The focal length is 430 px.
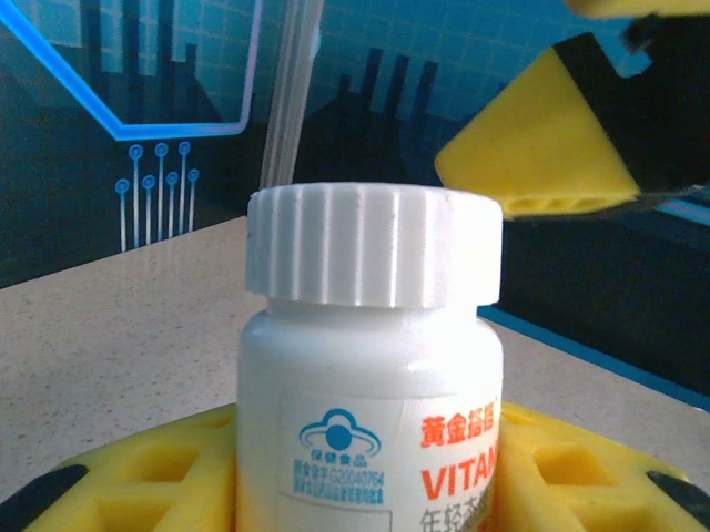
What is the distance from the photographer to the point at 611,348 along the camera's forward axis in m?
0.592

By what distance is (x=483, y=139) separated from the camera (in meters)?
0.135

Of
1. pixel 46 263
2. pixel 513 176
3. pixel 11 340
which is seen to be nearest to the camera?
pixel 513 176

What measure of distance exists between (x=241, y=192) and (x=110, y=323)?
343mm

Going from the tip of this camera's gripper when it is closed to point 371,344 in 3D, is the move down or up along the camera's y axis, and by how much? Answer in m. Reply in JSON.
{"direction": "up", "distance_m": 0.024}

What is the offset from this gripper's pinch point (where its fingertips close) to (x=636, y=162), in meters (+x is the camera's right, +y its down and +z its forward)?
(0.088, -0.067, 0.043)

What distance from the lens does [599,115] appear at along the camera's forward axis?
0.454ft

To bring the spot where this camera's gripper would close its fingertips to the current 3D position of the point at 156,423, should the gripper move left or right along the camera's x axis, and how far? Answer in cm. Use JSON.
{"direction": "left", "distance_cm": 15.1}

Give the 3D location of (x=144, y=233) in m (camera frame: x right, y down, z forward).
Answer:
(-0.273, -0.042, 0.559)

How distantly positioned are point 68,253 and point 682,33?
54.2cm

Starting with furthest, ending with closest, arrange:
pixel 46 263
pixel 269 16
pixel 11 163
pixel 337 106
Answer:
pixel 337 106, pixel 269 16, pixel 46 263, pixel 11 163

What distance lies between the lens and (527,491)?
2.34 inches

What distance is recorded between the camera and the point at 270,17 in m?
0.610

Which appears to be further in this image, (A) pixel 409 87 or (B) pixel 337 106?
(B) pixel 337 106

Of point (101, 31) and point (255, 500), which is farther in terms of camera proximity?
point (101, 31)

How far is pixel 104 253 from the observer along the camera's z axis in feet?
1.692

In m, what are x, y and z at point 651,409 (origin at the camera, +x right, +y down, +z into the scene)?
(0.340, 0.165, 0.489)

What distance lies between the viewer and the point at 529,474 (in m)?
0.062

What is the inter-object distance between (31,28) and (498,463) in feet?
1.597

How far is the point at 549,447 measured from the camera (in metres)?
0.070

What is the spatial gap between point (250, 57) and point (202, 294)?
34.7cm

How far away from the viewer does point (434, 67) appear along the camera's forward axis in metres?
0.595

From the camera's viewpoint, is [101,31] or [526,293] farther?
[526,293]

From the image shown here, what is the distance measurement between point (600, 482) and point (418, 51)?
0.629 meters

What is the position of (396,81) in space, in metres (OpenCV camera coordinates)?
(0.060, -0.266, 0.623)

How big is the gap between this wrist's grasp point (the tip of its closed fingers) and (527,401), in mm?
414

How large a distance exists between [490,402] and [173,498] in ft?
0.148
